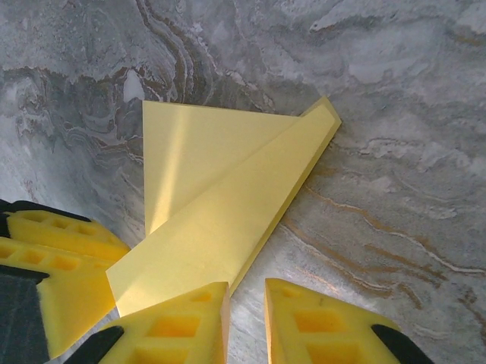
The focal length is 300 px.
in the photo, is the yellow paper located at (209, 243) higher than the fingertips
Yes.
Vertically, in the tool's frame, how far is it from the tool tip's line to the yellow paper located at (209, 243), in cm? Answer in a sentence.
Seen from the wrist camera, the yellow paper located at (209, 243) sits off the gripper axis vertically, at 0.1 cm up.
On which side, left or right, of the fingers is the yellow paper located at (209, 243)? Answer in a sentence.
In the photo, the yellow paper located at (209, 243) is found to the left of the gripper.
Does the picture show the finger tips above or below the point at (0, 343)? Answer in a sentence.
The finger tips appear above the point at (0, 343) in the picture.
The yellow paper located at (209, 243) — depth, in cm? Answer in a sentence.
The z-distance from the camera to the yellow paper located at (209, 243) is 11.6 cm.
